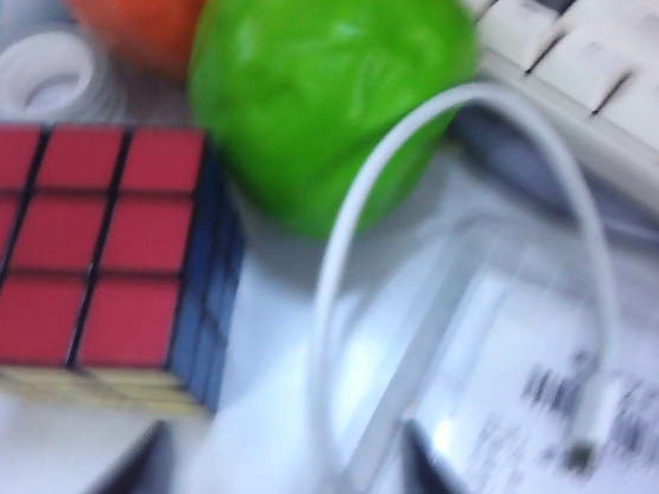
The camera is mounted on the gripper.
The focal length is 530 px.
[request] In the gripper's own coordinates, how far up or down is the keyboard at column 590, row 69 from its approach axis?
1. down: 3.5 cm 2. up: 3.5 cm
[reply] 2. up: 3.5 cm
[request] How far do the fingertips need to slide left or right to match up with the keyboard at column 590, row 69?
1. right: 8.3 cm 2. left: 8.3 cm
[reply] 1. right: 8.3 cm
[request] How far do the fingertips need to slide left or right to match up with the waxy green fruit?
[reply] right: 0.6 cm
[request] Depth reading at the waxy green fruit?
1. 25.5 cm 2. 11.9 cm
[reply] 2. 11.9 cm
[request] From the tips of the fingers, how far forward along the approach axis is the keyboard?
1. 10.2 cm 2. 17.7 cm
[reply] 1. 10.2 cm
